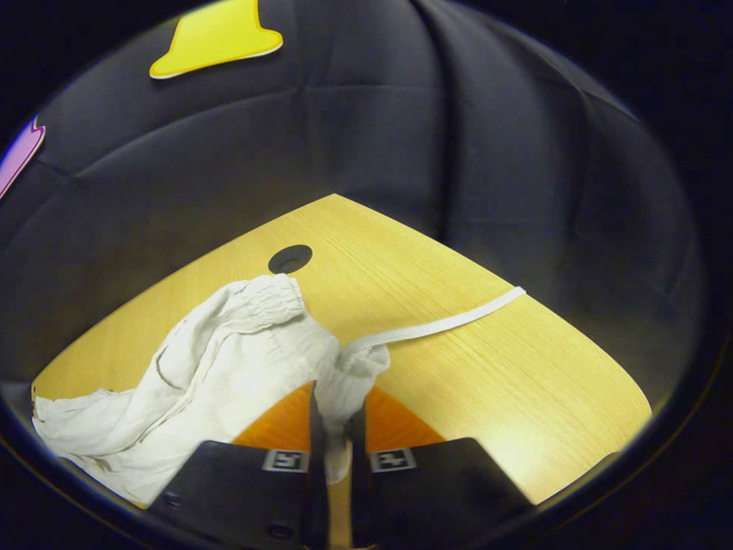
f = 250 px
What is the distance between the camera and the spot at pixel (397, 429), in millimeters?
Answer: Its depth is about 85 mm.
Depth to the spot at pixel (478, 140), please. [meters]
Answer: Close to 0.331 m.
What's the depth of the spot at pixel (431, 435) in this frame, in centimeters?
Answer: Maybe 7.9 cm.
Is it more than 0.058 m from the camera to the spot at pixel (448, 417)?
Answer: yes
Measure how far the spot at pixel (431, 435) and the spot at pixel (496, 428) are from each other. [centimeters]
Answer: 7.6 cm
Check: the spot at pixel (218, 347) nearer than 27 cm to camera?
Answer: yes
